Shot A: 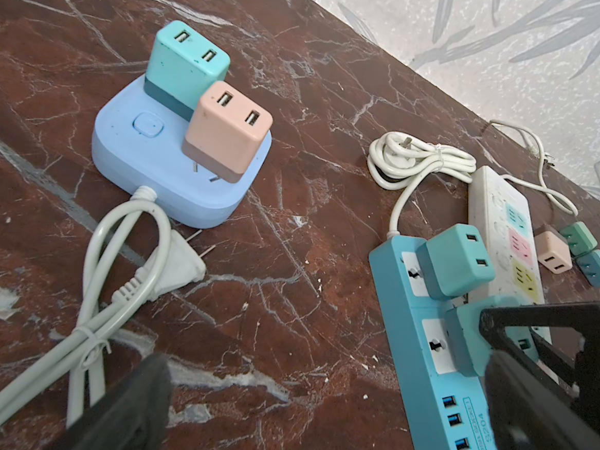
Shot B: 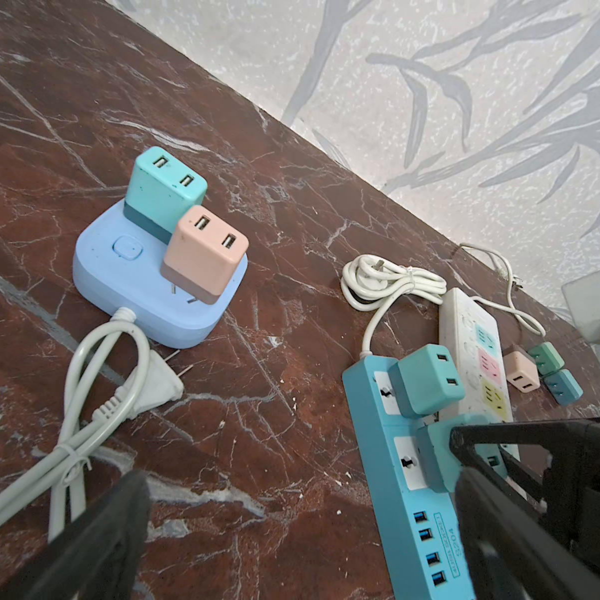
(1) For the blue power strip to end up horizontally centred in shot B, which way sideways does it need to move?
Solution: Left.
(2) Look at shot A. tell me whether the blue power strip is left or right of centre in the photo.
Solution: Right.
